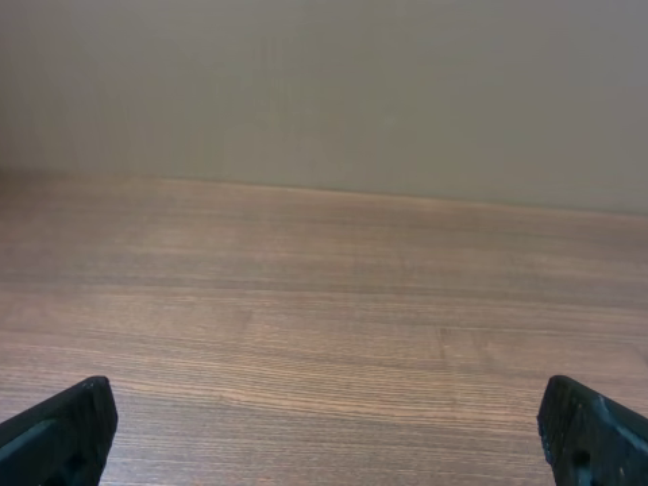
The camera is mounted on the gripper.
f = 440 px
Relative to point [266, 339], point [350, 235] is further back by 16 centimeters.
Measured in 3D, the distance from point [502, 189] to point [266, 339] is 43 centimeters.
The distance of point [334, 26] from point [494, 219] is about 32 centimeters.
